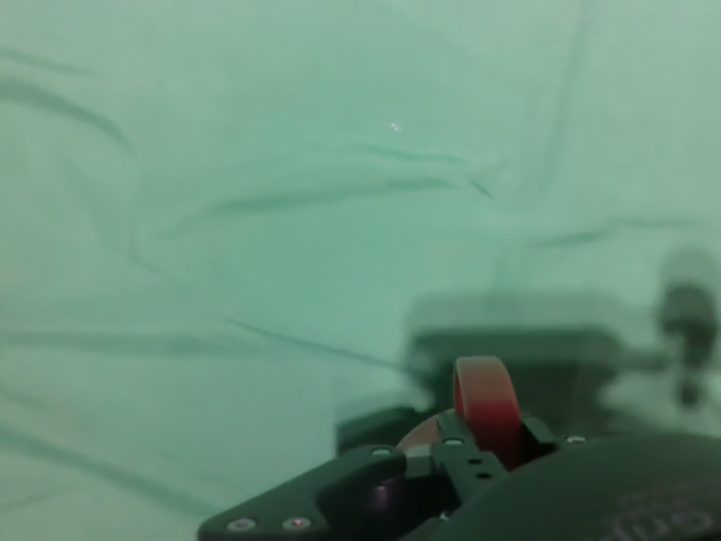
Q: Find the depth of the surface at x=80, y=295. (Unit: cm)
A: about 32.7 cm
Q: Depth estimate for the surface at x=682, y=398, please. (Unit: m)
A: about 0.311 m
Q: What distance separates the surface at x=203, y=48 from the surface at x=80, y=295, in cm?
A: about 13.0 cm
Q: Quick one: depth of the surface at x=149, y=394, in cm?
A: about 32.6 cm
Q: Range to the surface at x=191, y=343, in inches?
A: about 12.8 in
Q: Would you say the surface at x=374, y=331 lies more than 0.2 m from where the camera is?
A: yes
